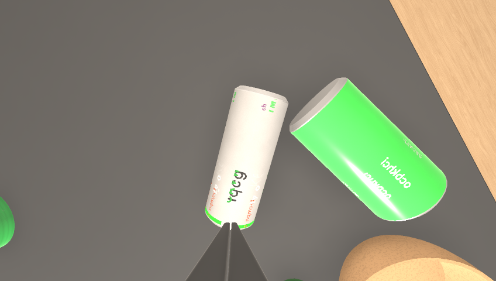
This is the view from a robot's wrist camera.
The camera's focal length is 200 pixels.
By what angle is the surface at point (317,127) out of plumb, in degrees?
62
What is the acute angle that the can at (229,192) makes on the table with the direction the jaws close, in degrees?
75
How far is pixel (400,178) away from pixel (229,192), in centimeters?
13.7
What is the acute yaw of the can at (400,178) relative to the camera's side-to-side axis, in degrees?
43
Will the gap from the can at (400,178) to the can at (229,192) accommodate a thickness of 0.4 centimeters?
Yep.
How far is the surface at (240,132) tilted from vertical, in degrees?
72
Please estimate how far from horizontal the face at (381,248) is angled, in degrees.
79
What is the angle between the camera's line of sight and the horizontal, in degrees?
80
